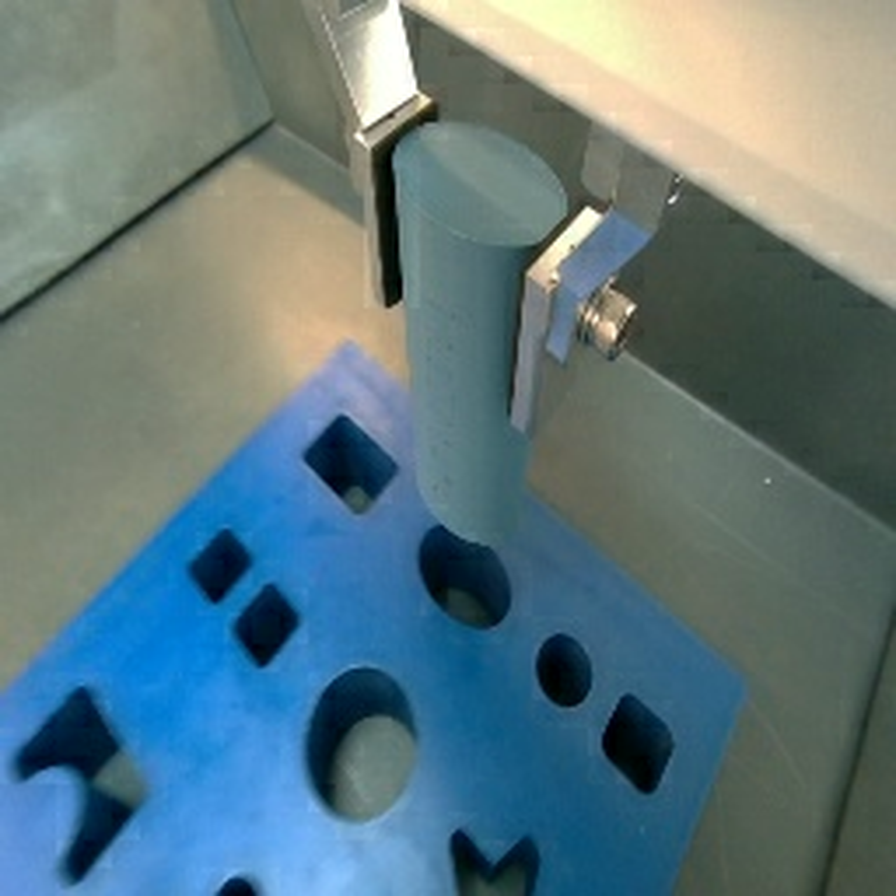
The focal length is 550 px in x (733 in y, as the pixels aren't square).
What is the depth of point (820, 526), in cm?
30.3
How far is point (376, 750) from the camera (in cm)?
25.2
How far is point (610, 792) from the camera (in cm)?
20.0
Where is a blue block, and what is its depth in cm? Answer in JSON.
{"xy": [572, 733], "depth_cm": 21.0}
